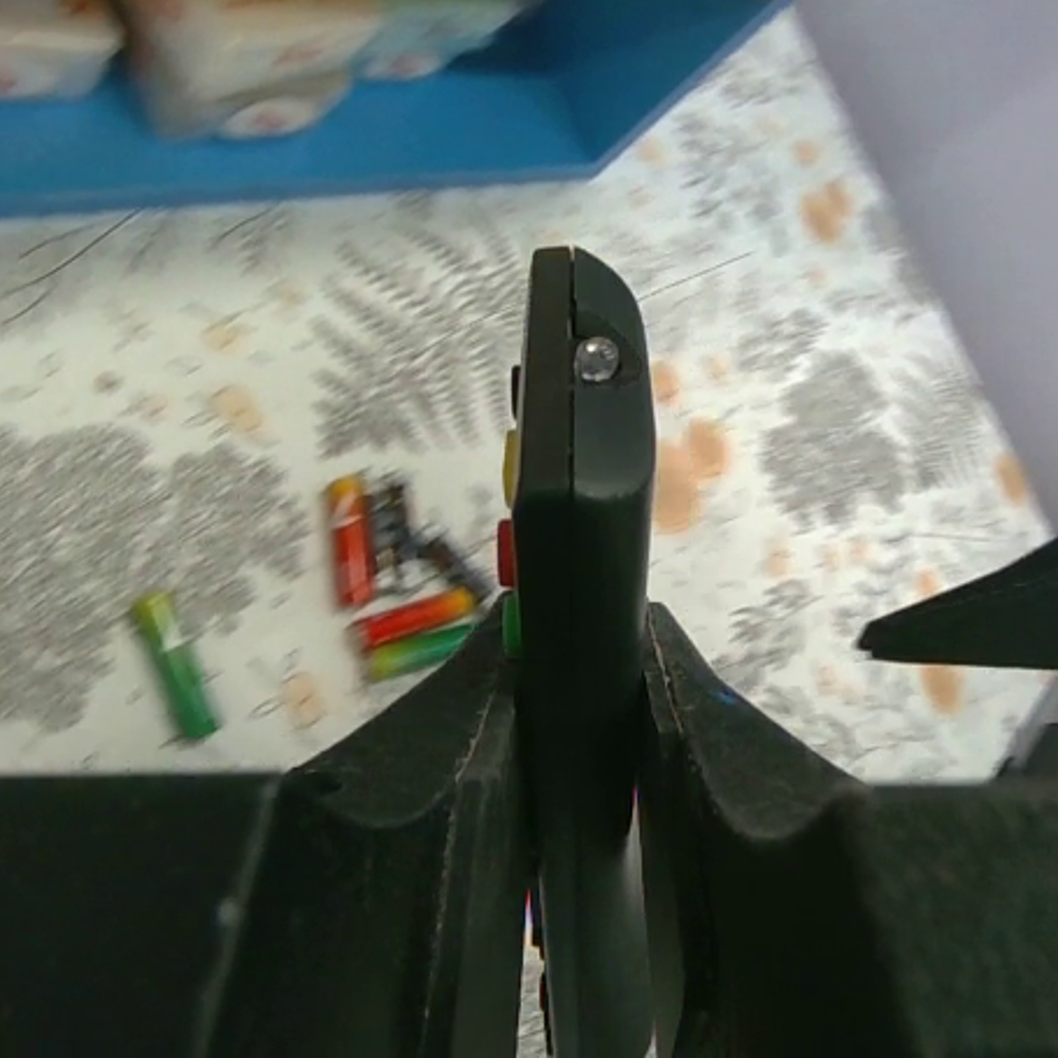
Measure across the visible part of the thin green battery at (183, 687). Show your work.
Actual size ≈ 4.3 cm
Edge pixels: (147, 594), (204, 739)
Size in pixels = √((204 − 147)² + (739 − 594)²) = 156 px
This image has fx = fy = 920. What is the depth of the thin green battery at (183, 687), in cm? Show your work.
Depth = focal length × actual size / size in pixels = 920 × 4.3 / 156 = 25.4 cm
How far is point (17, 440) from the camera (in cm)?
25.2
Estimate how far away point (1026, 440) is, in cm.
71.9
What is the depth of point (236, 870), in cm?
3.2
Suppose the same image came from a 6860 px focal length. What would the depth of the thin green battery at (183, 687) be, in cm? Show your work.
Depth = focal length × actual size / size in pixels = 6860 × 4.3 / 156 = 189.1 cm
